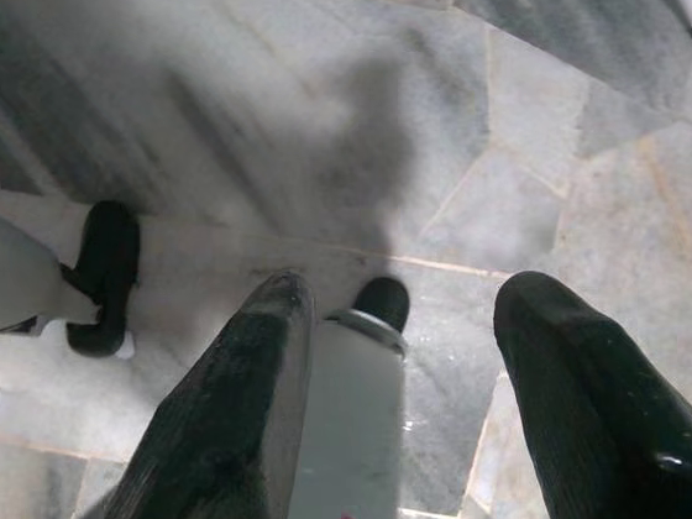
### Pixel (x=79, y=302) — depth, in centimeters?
53.1

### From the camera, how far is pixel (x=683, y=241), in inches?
24.9

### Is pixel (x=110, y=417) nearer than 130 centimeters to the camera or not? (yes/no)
yes

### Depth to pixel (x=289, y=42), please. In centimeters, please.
63.0

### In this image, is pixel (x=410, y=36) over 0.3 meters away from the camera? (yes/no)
yes

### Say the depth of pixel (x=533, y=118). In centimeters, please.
63.0

